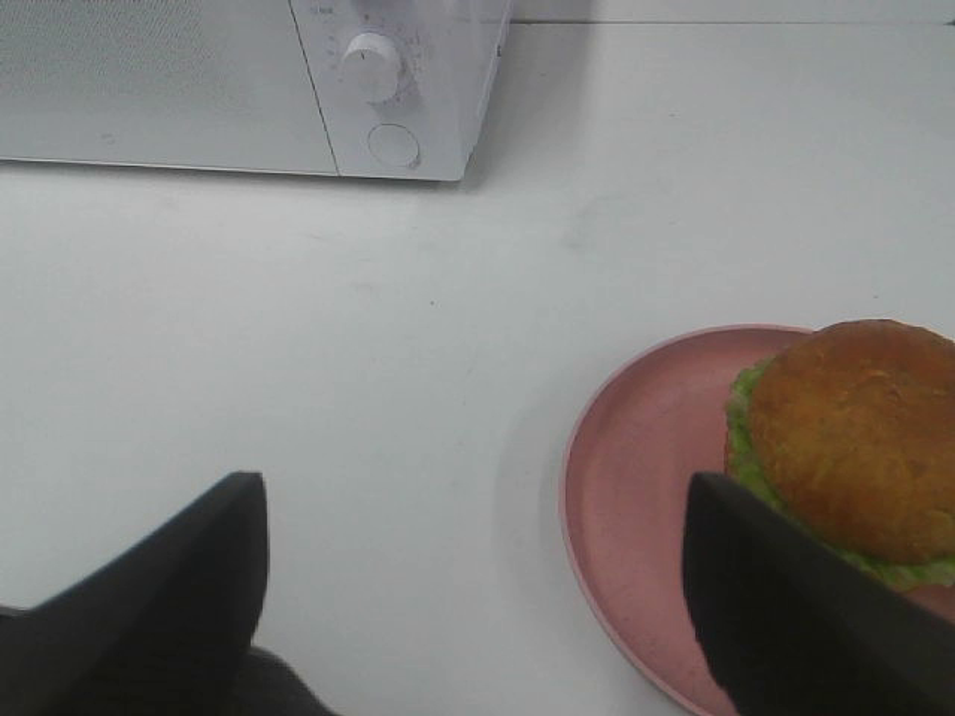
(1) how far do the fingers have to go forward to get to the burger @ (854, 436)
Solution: 14.7 cm or so.
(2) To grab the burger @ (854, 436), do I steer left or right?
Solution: Right, no doubt.
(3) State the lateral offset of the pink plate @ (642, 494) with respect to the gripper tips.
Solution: My estimate is 8.7 cm right.
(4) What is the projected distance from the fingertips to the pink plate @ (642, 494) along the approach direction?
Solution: Approximately 21.7 cm.
